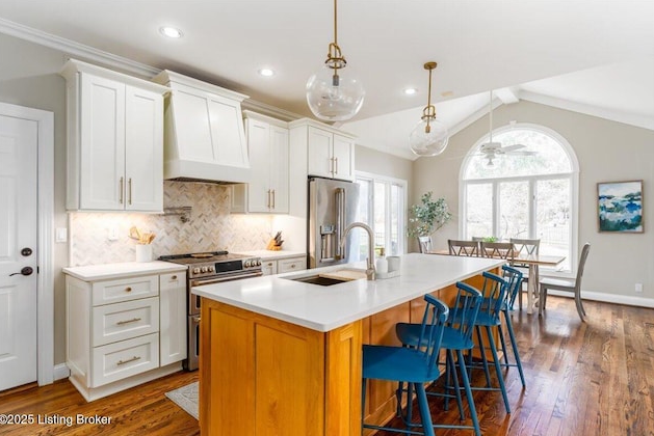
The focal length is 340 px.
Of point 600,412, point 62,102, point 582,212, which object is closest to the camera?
point 600,412

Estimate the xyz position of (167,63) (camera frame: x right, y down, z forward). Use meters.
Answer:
(-1.49, -1.44, 3.21)

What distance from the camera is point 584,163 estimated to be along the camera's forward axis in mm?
5825

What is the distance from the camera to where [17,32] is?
2608mm

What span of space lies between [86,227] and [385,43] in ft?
9.72

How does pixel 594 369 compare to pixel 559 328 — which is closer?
pixel 594 369

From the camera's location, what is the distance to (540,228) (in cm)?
637

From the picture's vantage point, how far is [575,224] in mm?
5929

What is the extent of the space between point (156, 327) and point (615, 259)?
6665mm

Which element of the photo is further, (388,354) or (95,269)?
(95,269)

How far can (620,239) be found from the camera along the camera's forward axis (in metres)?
5.52

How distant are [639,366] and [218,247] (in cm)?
431

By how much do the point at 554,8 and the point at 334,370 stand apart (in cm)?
269

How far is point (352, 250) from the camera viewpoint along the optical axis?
4660 millimetres

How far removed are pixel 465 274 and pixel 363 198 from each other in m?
4.24

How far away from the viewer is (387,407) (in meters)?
2.24

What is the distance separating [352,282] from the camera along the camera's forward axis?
82.3 inches

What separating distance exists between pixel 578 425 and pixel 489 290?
115cm

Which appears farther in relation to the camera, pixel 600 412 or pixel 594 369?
pixel 594 369

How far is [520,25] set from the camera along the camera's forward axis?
8.30ft

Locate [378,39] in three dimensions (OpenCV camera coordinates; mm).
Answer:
(420, -1445, 2782)

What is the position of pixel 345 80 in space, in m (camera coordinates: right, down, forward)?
(0.10, -0.76, 1.91)

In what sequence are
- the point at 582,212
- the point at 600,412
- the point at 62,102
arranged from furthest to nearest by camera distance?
the point at 582,212
the point at 62,102
the point at 600,412
